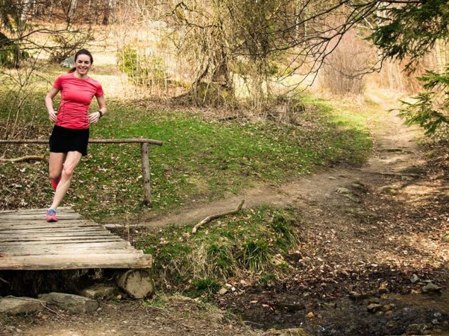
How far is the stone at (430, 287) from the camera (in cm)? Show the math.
Edge pixels: (422, 288), (441, 288)
Actual size ≈ 26.8 cm
Size in the image = 441 - 422 = 19 px
Focal length ≈ 530 px
Depth = focal length · actual size / size in the image = 530 · 26.8 / 19 = 747.6 cm
